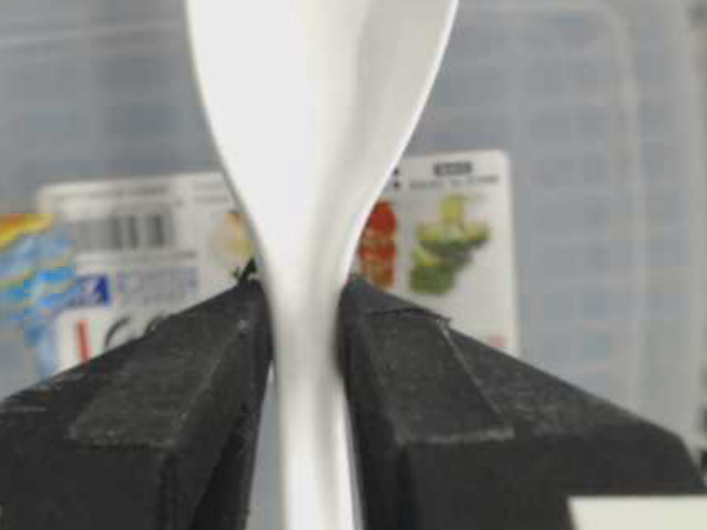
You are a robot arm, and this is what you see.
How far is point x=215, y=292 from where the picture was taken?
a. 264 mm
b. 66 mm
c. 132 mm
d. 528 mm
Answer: a.
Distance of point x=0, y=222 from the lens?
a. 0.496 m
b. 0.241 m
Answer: b.
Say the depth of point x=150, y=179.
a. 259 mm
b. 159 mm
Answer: a.
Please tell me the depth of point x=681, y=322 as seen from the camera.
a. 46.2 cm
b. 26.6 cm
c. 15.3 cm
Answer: b.
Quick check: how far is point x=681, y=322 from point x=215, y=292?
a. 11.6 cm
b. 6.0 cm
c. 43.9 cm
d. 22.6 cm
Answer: a.
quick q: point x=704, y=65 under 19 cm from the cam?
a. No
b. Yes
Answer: a.
